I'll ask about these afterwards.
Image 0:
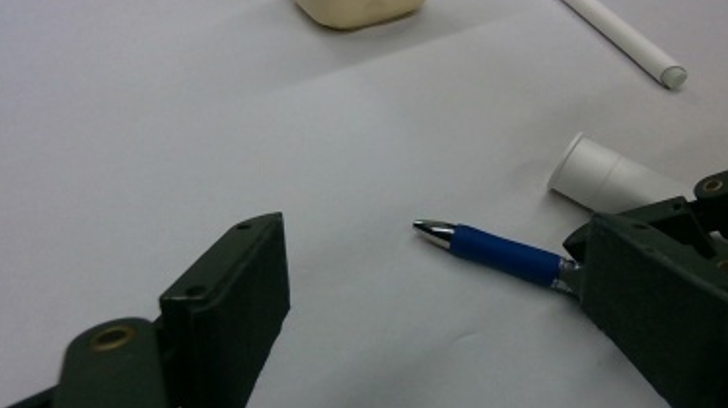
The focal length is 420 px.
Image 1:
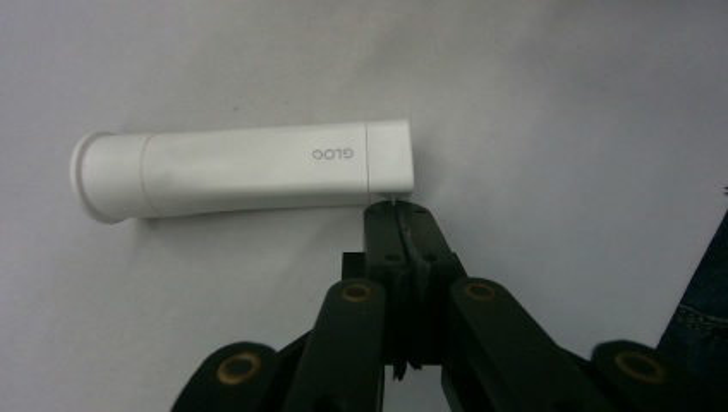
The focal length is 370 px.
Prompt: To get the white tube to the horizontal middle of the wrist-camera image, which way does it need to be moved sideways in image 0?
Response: Left

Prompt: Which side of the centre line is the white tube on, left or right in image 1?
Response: Left

